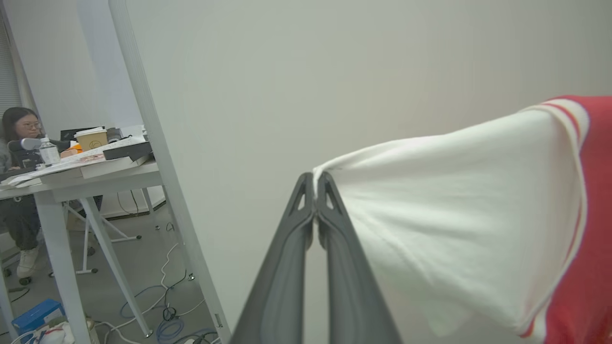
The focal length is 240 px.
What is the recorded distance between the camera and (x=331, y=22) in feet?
1.100

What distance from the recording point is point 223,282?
50.3 centimetres

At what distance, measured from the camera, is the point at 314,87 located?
38.9 cm

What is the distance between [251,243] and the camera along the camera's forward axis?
0.492 meters

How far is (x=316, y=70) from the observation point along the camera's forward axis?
1.242ft

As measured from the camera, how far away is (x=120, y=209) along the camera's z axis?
7.115ft

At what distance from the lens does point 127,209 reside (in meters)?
2.180

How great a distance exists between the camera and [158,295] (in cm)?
109.6
